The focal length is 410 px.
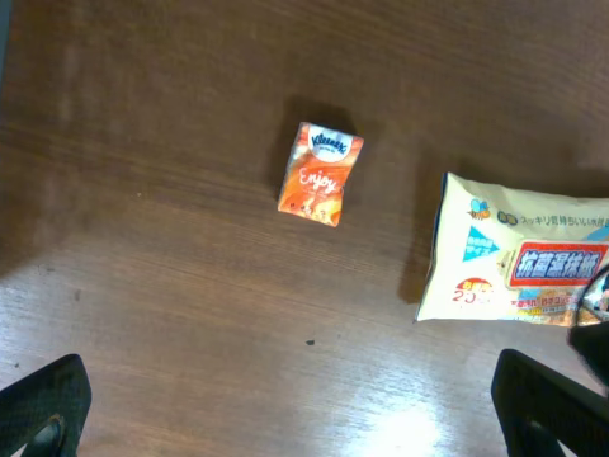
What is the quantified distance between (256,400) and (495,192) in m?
0.291

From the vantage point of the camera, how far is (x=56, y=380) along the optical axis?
3.22 inches

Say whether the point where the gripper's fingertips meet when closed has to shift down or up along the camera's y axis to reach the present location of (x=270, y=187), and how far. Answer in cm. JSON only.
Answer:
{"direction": "up", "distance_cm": 6.9}

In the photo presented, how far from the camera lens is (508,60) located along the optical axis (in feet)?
1.164

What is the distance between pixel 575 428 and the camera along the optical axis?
2.76 inches

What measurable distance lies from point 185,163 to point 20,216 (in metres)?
0.147

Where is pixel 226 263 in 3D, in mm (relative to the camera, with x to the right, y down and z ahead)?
(-70, 31, 367)

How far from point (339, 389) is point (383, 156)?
0.743 ft

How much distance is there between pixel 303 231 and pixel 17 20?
0.282 metres

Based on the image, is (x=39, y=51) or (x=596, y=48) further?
(x=596, y=48)

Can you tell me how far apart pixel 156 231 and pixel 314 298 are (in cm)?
15.3

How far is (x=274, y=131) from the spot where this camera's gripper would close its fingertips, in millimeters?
279

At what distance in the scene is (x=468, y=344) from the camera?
0.407 meters

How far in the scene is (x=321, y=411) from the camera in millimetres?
406

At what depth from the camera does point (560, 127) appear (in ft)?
1.219

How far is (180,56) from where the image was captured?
0.329 m

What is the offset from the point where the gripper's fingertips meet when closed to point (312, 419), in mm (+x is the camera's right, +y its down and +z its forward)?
(11, 156, 312)

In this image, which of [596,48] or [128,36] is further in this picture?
[596,48]

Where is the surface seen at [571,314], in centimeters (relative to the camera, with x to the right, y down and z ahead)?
(24.2, 7.8, 37.6)

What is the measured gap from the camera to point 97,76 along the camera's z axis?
32.5 cm

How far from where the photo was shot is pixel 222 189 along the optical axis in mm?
354

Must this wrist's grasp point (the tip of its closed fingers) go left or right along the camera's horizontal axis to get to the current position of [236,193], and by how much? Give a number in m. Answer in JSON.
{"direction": "left", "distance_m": 0.056}

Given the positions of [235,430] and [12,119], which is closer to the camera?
[12,119]

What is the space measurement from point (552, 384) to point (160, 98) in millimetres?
333

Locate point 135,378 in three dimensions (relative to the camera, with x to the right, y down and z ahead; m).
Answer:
(-0.159, 0.141, 0.380)
